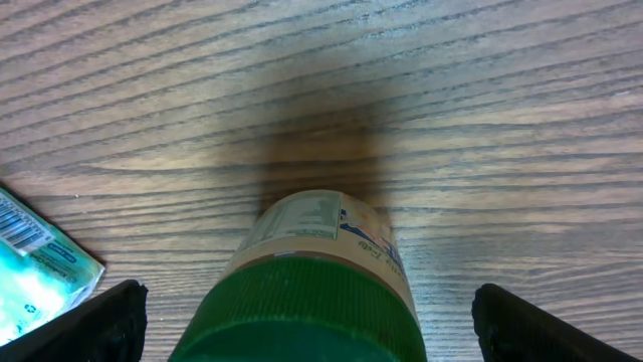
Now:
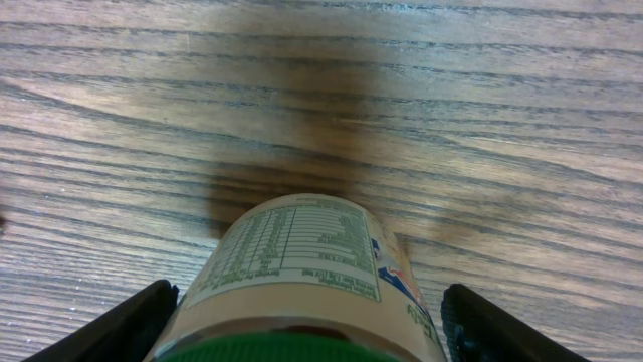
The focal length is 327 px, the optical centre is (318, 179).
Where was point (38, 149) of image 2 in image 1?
[118, 206]
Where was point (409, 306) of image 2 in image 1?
[361, 242]
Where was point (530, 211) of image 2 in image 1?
[476, 165]
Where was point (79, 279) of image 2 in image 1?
[161, 294]
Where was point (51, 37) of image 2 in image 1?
[114, 130]
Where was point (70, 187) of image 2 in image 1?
[143, 228]
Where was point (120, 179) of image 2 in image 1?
[173, 214]
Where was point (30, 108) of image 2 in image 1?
[109, 179]
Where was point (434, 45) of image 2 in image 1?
[359, 65]
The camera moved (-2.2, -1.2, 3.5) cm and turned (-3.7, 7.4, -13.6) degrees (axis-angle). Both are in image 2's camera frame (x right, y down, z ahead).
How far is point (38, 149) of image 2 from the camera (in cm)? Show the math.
Match in image 1: (118, 206)
Lens distortion: small
With the camera's turn undone = (118, 206) rotated by (3.7, -7.4, 13.6) degrees = (56, 129)
Shift in y = 129 - 149 = -20 px
Pixels from centre = 129 - 179 = -50 px
Depth = (focal length * move down - pixels from centre * move ahead) / shift = (327 * (-1.2) - (-50) * 3.5) / (-20) = (-392.4 - (-175)) / (-20) = -217.4 / (-20) = 10.9 cm
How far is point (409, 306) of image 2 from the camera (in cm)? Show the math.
Match in image 1: (361, 242)
Lens distortion: small
With the camera's turn undone = (361, 242) rotated by (3.7, -7.4, 13.6) degrees = (305, 223)
Shift in x = 305 - 409 = -104 px
Pixels from centre = 305 - 318 = -13 px
Depth = (focal length * move right - pixels from centre * move ahead) / shift = (327 * (-2.2) - (-13) * 3.5) / (-104) = (-719.4 - (-45.5)) / (-104) = -673.9 / (-104) = 6.5 cm
